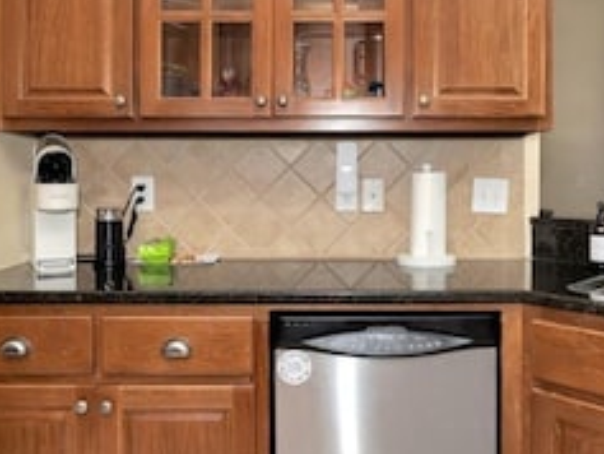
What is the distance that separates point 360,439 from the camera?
1.96 metres

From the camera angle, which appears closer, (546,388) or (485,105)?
(546,388)

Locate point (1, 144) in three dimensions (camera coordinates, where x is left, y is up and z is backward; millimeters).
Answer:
(977, 279, -2339)

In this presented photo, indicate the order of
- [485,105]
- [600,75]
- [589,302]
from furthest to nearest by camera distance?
[600,75]
[485,105]
[589,302]

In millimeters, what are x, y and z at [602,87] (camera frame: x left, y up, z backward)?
(-2074, 971, -4853)

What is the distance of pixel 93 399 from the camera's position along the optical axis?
1969mm

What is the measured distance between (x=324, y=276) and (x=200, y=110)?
0.66 meters

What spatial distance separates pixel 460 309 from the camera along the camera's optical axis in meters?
1.96

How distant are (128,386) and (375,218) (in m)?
1.08

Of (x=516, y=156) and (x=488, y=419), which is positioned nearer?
(x=488, y=419)

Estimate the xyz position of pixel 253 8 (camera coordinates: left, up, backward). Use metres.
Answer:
(0.15, 0.71, -2.25)

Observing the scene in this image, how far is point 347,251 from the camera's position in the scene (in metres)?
2.64

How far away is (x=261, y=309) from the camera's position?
1964mm

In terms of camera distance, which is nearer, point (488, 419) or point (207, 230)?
point (488, 419)

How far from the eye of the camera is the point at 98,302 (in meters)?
1.96

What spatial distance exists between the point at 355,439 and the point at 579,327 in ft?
2.13

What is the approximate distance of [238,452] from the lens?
1.99 metres

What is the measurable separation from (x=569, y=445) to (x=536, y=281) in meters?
0.46

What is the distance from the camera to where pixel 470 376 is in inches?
76.8

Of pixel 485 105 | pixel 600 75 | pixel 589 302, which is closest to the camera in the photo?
pixel 589 302

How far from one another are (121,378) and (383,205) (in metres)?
1.12

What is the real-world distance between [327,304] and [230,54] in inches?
34.8

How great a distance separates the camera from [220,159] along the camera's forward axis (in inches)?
103
